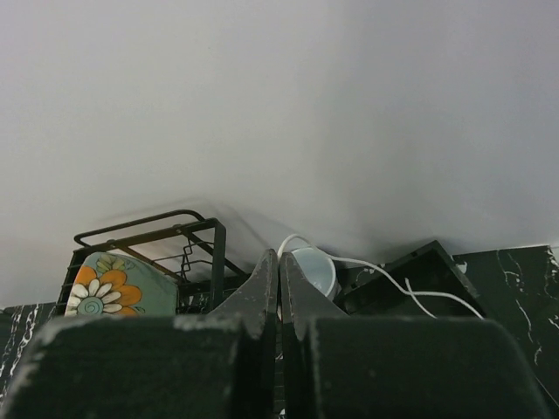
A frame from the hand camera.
Range to point (232, 82)? (Unit: inches) Just the number. -> 10.0
What's the distance to point (449, 47) from the camera position? (Unit: inches) Just the number. -> 8.9
Looking at this photo, what's the depth of the flowered plate seen at (109, 284)? (Unit: inches) Just the number. -> 10.7
depth check: point (510, 329) vs point (232, 60), which is farther -> point (510, 329)
Order point (543, 252) and point (231, 61) by distance to the camera: which is closest? -> point (231, 61)
From point (510, 329), how far is the flowered plate seen at (109, 284)? (Unit: inches) Just the number. -> 18.4
